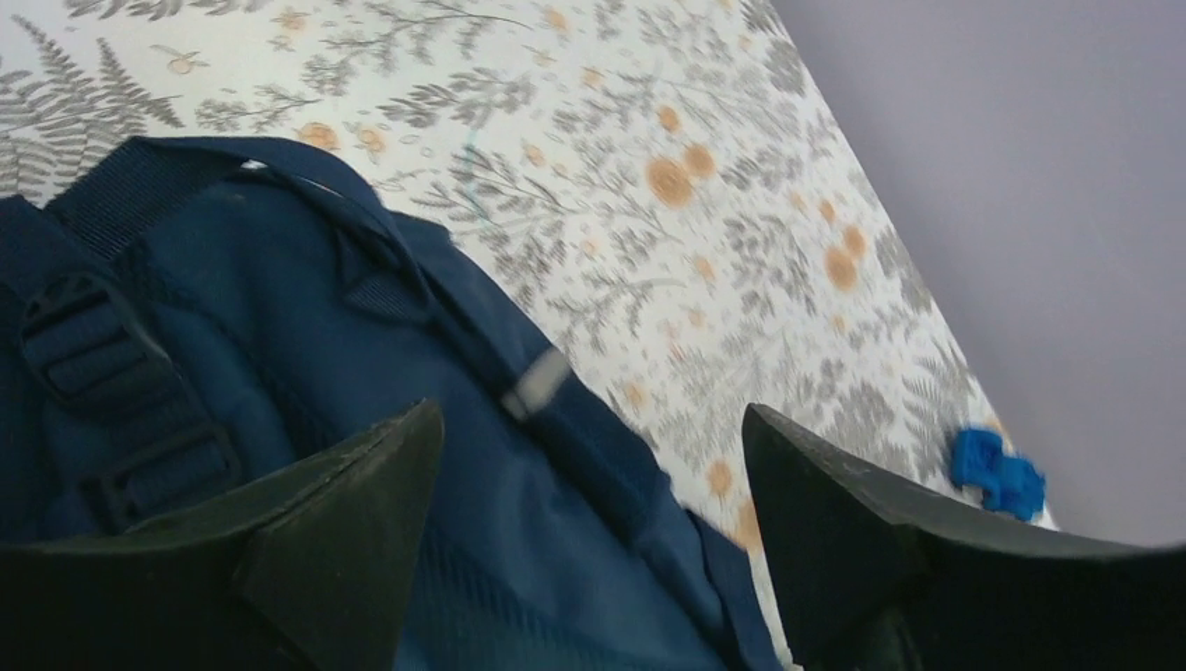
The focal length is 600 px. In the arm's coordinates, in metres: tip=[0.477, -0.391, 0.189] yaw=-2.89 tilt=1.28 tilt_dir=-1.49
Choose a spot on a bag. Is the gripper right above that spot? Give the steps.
Bag: at (241, 313)
Spot straight below the gripper: (404, 488)
Gap right in the picture ≈ -0.081 m
Gap up in the picture ≈ 0.042 m
Picture right, in the arm's axes = (cos(yaw), sin(yaw)) = (cos(-2.89), sin(-2.89)) = (-0.969, -0.249)
Picture up, in the arm's axes = (-sin(yaw), cos(yaw)) = (0.249, -0.969)
Move = gap right · picture right + gap up · picture up = -0.081 · (-0.969, -0.249) + 0.042 · (0.249, -0.969) = (0.089, -0.021) m
Goal = tip + move = (0.477, -0.391) + (0.089, -0.021) = (0.566, -0.412) m
Length of the move = √(0.089² + (-0.021)²) = 0.091 m
Lined up (within 0.02 m)? 0.091 ≥ 0.02, so no
